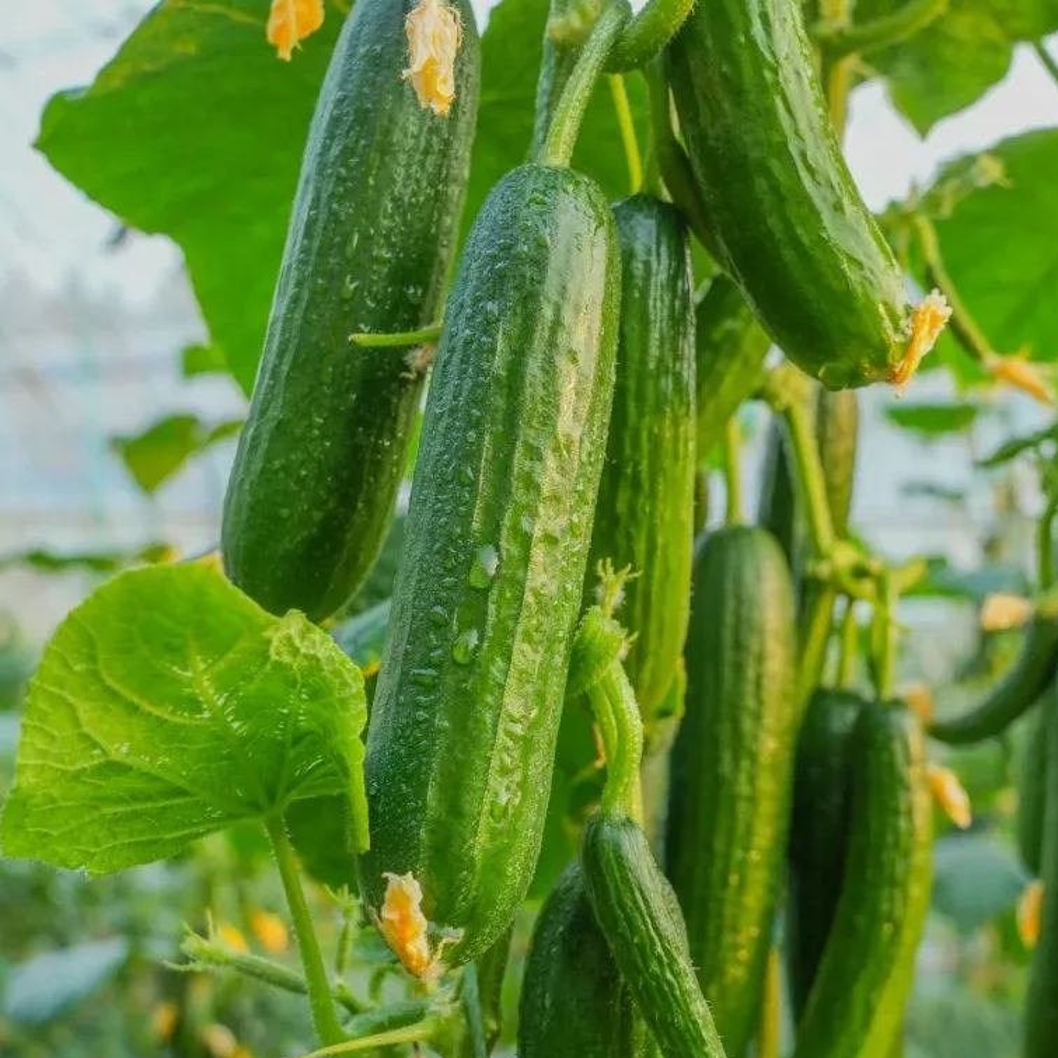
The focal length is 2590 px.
(1) Tell me if pixel <349, 188> is beyond 0.9 m from the camera.
Solution: No.
(2) Need depth of the yellow flower at <921, 337> from the camera. Answer in m.
Solution: 0.529 m.
(3) quick q: the dark green cucumber at <495, 557> under 0.3 m from the cam?
Solution: No.
(4) Between pixel <753, 754> and the green leaf at <178, 720>, what's closest to the camera?
Solution: The green leaf at <178, 720>.
(5) What's the depth to pixel <252, 517> (m)?
Solution: 0.565 m.
(6) what's the real distance the green leaf at <178, 720> to pixel <349, 188>
Answer in m.
Solution: 0.133 m.
(7) Please tell me the depth of pixel <722, 664> as seen from the camera. Answer in m.
Solution: 0.643 m.
